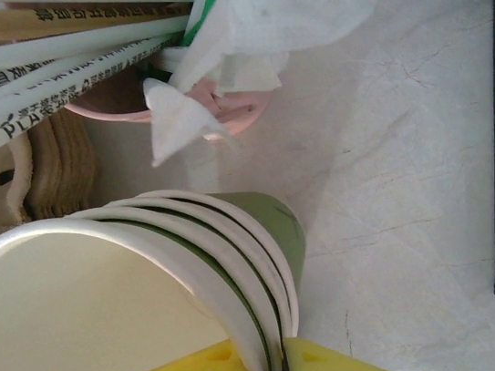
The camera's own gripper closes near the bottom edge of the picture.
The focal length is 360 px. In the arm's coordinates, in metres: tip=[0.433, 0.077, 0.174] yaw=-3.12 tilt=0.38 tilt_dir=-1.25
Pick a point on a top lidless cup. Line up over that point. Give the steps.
Top lidless cup: at (84, 310)
Spot straight below the gripper: (267, 355)
Gap right in the image: about -0.070 m
Gap up in the image: about 0.000 m
Image right, in the arm's axes = (cos(yaw), sin(yaw)) = (cos(-3.12), sin(-3.12)) = (-1.000, -0.022)
Image up, in the arm's axes = (-sin(yaw), cos(yaw)) = (0.022, -1.000)
Move = gap right * image right + gap up * image up = -0.070 * (-1.000, -0.022) + 0.000 * (0.022, -1.000) = (0.070, 0.002) m
Goal = tip + move = (0.433, 0.077) + (0.070, 0.002) = (0.503, 0.079) m
Length of the move = sqrt(0.070^2 + 0.002^2) = 0.070 m
Lined up before the move (within 0.02 m)? 0.070 >= 0.02, so no
